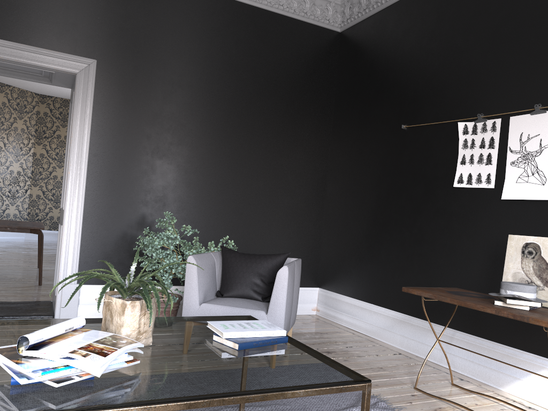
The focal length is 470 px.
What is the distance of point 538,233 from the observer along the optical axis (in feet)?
11.2

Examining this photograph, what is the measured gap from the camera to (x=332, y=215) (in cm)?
577

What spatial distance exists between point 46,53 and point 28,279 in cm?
354

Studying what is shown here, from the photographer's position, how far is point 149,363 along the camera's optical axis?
1.72m

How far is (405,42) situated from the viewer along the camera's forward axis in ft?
15.9

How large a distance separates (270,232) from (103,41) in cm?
268

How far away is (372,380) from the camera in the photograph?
3.49 m

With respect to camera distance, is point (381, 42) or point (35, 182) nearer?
point (381, 42)

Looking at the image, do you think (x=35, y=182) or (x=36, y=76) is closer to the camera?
(x=36, y=76)

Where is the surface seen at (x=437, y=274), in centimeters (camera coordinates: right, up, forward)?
(145, -53, 421)

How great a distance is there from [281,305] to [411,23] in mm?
3203

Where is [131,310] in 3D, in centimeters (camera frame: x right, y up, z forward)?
(-55, -37, 185)

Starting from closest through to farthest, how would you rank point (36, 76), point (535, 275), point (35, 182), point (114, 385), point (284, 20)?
point (114, 385) → point (535, 275) → point (36, 76) → point (284, 20) → point (35, 182)

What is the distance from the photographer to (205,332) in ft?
7.34

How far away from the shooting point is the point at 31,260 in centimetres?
874

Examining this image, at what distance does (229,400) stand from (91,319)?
1097 mm

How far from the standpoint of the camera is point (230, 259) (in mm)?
3920

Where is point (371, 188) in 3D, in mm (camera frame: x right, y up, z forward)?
(1056, 285, 5131)

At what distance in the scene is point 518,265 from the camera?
3189 mm

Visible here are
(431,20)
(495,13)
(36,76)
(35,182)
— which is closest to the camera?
(495,13)

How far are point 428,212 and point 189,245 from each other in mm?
2345

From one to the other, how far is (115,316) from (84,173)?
3109mm
